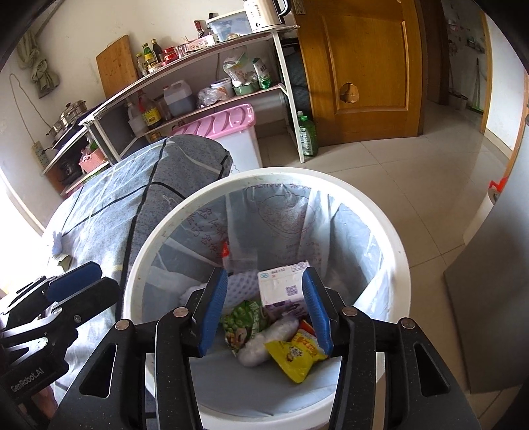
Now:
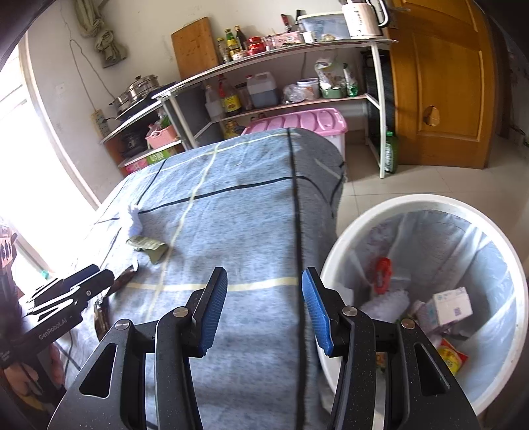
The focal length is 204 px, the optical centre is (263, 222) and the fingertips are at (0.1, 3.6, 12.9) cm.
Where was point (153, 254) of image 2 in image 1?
[64, 264]
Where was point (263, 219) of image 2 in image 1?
[118, 224]
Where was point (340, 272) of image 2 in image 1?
[157, 259]
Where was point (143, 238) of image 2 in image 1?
[60, 254]
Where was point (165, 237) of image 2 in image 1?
[72, 251]
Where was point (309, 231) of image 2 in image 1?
[142, 228]
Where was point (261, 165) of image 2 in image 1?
[133, 178]
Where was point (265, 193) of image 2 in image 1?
[125, 203]
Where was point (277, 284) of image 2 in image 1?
[112, 271]
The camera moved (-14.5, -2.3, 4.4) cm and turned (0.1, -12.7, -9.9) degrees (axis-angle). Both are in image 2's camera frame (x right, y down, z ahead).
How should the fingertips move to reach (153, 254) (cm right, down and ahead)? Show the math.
Same point in image 1: (64, 264)
Lens distortion: large, but it has little effect on this depth
Without the rotation = (64, 264) rotated by (-0.1, 12.7, 9.9) degrees = (134, 232)
Parallax in y = 232 - 254 = -22 px
Pixels from centre = 232 - 222 = 10 px
Depth = (focal length * move down - pixels from centre * move ahead) / parallax = (204 * (-2.3) - 10 * 4.4) / (-22) = (-469.2 - 44) / (-22) = -513.2 / (-22) = 23.3 cm
Right of the camera: about -14.1 cm
Down from the camera: about 4.1 cm
Offset = (right, down, depth) - fingertips = (-14.1, 4.1, 23.3) - (0.1, 3.6, 12.9) = (-14.2, 0.5, 10.4) cm
Between the fingers? no
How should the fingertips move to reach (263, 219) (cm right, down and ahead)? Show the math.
Same point in image 1: (118, 224)
Lens distortion: too large to triangulate
Depth by eye: about 22.7 cm
Right of the camera = (x - centre x) * depth / focal length = (263 - 263) * 22.7 / 204 = 0.0 cm
Down from the camera = (y - centre y) * depth / focal length = (219 - 222) * 22.7 / 204 = -0.3 cm
Offset = (right, down, depth) - fingertips = (0.0, -0.3, 22.7) - (0.1, 3.6, 12.9) = (-0.1, -3.9, 9.8) cm
Between the fingers? no
